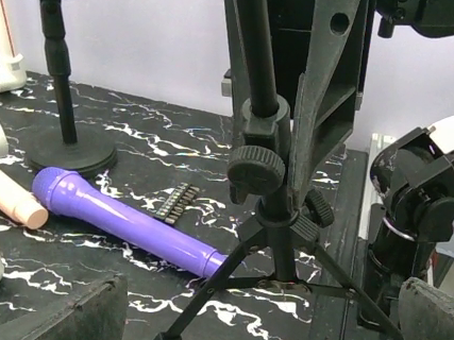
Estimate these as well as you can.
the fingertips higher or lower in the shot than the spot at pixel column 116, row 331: higher
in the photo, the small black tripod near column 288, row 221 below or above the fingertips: above
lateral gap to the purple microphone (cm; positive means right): -20.8
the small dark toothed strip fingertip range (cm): 42.2
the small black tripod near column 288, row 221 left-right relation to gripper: right
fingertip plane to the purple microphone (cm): 25.1
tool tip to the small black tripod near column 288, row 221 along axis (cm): 6.7
